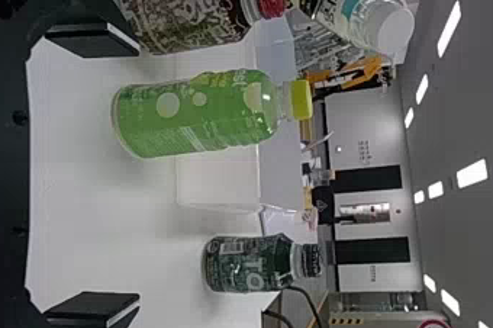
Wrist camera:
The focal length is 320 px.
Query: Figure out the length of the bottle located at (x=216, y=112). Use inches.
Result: Roughly 6.0 in.
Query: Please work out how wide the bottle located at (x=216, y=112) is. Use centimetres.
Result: Looks like 5.9 cm.
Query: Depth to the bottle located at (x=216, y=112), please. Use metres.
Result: I'd estimate 0.229 m.
